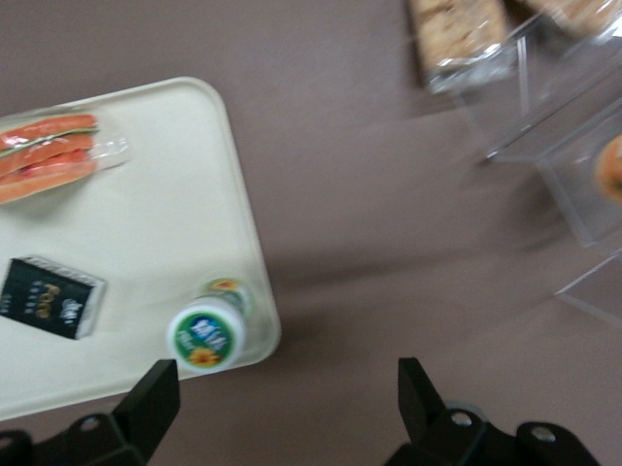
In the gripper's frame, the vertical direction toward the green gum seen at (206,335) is down.
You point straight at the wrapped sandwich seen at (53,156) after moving 20 cm to the left and 10 cm up.
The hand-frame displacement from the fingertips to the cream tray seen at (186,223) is 11 cm to the left, 4 cm up and 19 cm forward.
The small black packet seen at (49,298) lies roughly 28 cm from the fingertips.
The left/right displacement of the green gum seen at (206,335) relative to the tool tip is 7 cm to the left.
